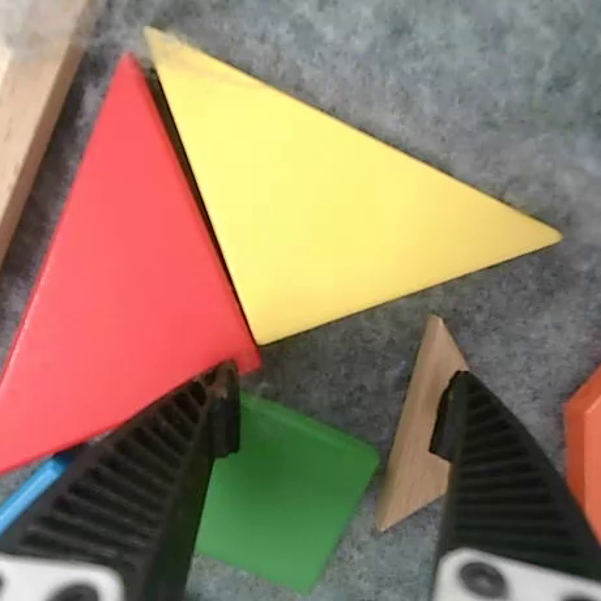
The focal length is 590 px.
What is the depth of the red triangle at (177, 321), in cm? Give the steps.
Real size ≈ 4.7 cm
Edge pixels: (40, 269), (258, 352)
Size in pixels = √((258 - 40)² + (352 - 269)²) = 233 px
Distance from the camera = focal length × real size / size in pixels = 590 × 4.7 / 233 = 11.9 cm
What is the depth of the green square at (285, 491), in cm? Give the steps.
Real size ≈ 3.6 cm
Edge pixels: (252, 574), (314, 420)
Size in pixels = √((314 - 252)² + (574 - 420)²) = 166 px
Distance from the camera = focal length × real size / size in pixels = 590 × 3.6 / 166 = 12.8 cm
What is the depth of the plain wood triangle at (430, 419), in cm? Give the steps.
Real size ≈ 4.0 cm
Edge pixels: (406, 516), (451, 336)
Size in pixels = √((451 - 406)² + (516 - 336)²) = 186 px
Distance from the camera = focal length × real size / size in pixels = 590 × 4.0 / 186 = 12.7 cm
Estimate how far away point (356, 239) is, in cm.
12.4
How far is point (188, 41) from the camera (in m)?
0.13
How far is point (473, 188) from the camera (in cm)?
12.3
